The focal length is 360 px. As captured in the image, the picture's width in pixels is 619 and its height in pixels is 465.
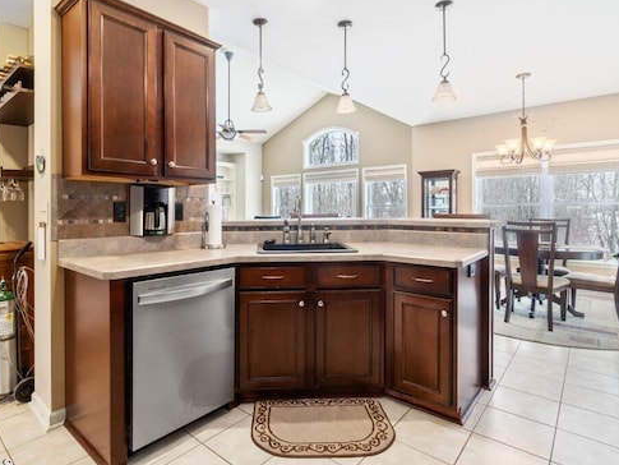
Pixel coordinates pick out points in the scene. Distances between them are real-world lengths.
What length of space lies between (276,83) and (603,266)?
599 cm

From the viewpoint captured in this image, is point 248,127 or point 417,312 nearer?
point 417,312

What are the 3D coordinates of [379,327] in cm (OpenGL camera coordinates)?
(42, -58, -224)

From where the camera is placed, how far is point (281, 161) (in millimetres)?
8752

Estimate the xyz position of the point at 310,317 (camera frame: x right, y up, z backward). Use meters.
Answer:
(0.00, -0.51, -2.19)

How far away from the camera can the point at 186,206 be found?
2577mm

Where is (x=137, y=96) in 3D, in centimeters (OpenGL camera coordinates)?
(-98, 77, -193)

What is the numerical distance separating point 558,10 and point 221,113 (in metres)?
5.97

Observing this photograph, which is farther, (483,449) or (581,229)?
(581,229)

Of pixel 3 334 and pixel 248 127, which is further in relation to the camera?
pixel 248 127

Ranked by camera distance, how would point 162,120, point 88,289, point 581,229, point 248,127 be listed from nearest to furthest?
point 88,289, point 162,120, point 581,229, point 248,127

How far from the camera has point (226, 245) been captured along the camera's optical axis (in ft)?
8.54

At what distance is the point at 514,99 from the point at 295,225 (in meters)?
4.35

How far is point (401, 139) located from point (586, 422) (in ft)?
18.4

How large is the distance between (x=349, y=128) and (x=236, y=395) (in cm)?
657

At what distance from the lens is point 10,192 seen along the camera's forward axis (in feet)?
7.95

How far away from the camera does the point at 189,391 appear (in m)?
1.89

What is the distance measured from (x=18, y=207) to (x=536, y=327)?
493cm

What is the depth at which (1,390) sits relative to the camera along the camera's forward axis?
7.14ft

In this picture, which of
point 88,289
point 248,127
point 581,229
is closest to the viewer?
point 88,289

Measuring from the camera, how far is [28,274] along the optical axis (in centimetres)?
229

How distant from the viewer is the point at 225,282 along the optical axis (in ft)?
6.63

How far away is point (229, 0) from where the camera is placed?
2643 mm
